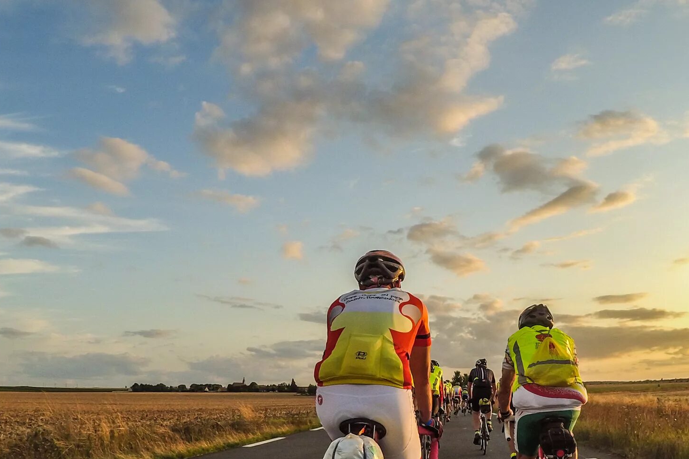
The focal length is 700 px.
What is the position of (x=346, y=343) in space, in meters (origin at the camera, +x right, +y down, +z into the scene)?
(0.03, 0.60, 3.65)

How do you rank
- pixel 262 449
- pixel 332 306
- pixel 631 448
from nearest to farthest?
pixel 332 306, pixel 631 448, pixel 262 449

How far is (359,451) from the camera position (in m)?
3.13

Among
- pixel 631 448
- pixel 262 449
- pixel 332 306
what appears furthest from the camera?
pixel 262 449

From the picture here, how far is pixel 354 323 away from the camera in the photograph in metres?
3.68

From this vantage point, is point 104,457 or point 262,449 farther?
point 262,449

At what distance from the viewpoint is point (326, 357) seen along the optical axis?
375 centimetres

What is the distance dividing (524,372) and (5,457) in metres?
9.91

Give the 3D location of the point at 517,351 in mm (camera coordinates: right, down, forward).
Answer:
(1474, 1050, 5768)

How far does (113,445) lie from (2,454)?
3.07 metres

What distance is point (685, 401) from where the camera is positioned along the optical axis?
111ft

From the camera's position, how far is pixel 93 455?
13898mm

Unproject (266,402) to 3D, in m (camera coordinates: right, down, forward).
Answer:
(-7.19, 17.07, 70.13)

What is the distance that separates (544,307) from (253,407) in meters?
38.2

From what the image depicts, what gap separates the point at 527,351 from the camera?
18.6ft

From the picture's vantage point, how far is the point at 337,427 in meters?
3.63

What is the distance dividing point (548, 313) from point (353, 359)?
2973 mm

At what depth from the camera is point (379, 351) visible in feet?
11.7

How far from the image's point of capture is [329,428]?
3.64 m

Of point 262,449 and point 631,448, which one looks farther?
point 262,449

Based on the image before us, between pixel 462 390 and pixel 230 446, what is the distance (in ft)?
82.9

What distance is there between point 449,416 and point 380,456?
1234 inches
